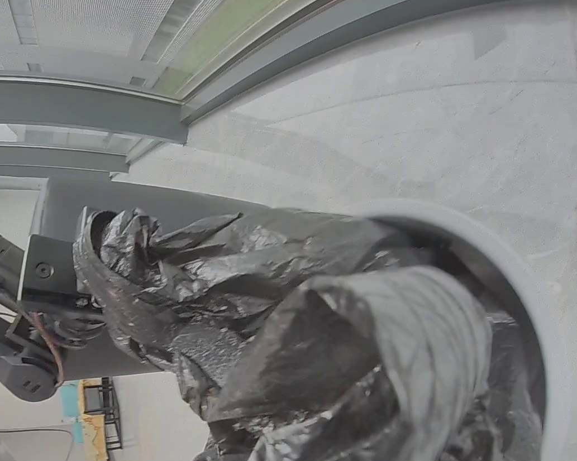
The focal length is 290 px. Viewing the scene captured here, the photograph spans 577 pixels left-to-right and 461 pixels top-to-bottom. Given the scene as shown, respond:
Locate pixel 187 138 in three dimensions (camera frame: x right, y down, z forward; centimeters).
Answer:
(-38.9, -38.8, 113.9)

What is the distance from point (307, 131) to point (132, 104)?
2.516 feet

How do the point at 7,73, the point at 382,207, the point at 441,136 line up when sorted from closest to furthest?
the point at 382,207 < the point at 441,136 < the point at 7,73

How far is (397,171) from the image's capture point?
43.8 cm

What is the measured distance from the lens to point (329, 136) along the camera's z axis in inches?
21.72

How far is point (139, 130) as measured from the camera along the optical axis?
1022 mm

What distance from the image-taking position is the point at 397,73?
44.9 centimetres

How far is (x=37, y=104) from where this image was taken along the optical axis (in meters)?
0.76

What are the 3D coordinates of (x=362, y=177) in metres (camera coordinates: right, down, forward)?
(0.121, -0.088, 0.487)

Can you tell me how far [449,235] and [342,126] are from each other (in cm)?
43.4

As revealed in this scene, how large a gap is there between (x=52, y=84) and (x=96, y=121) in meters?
0.21

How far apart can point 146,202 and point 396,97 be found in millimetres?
411

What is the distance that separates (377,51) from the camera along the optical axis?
0.48 m

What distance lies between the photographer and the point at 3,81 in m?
0.66

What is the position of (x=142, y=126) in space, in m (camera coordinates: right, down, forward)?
(-0.535, -0.423, 1.027)

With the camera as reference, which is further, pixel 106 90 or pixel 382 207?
pixel 106 90

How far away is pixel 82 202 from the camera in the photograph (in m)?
0.32

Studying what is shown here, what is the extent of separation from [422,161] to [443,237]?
1.008ft

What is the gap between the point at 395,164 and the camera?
442 millimetres

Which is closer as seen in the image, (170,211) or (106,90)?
(170,211)

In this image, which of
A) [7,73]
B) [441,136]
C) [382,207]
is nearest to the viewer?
[382,207]

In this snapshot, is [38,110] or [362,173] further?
[38,110]

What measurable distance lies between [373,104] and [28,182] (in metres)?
3.96
